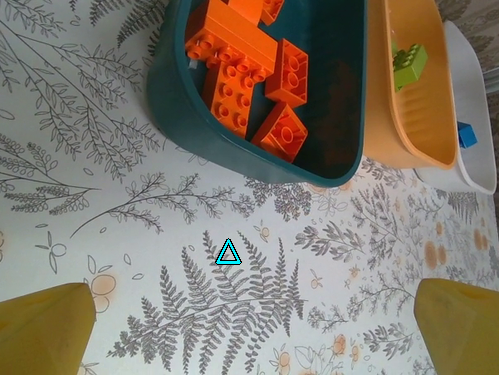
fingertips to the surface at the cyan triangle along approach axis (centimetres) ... 11.8
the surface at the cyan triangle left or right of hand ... left
